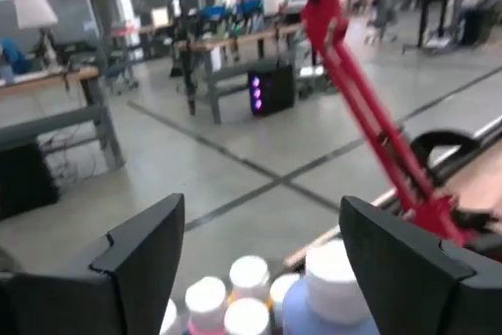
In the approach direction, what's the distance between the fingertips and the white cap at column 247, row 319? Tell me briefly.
About 0.046 metres, forward only.

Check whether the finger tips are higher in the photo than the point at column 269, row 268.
Yes.

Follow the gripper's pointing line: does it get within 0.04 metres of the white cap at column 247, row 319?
No.

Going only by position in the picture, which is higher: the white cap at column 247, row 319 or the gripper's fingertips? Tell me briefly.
In the picture, the gripper's fingertips appear higher than the white cap at column 247, row 319.

